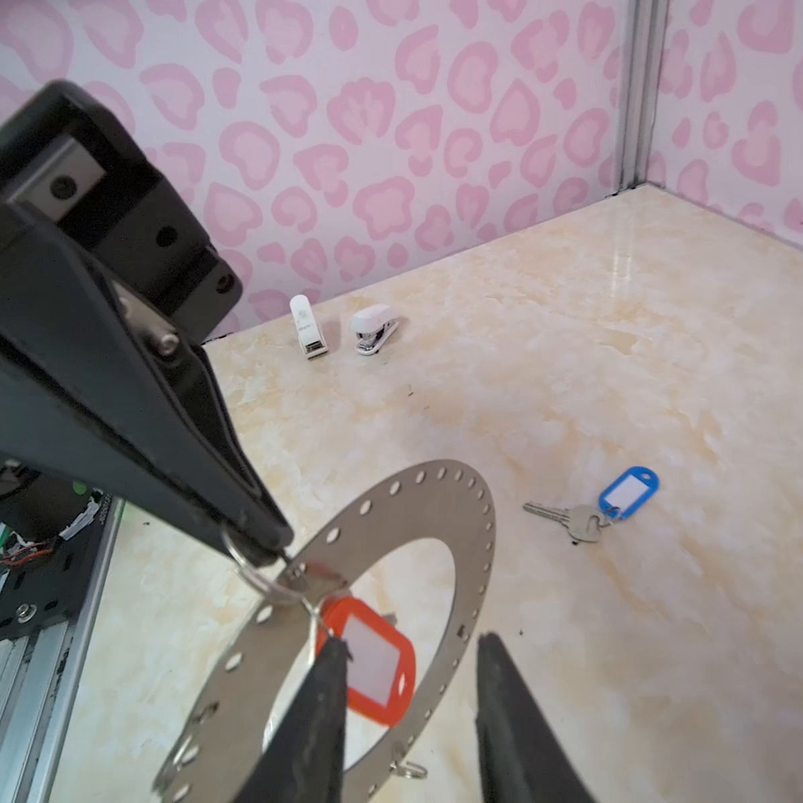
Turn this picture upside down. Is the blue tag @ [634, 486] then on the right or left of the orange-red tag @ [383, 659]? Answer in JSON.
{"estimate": "left"}
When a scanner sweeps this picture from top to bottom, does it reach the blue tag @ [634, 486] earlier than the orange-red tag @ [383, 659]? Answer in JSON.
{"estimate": "yes"}
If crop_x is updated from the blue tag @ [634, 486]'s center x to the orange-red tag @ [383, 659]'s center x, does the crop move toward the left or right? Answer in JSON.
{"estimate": "left"}
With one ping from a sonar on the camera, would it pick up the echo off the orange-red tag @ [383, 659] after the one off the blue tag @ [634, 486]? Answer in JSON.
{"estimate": "no"}
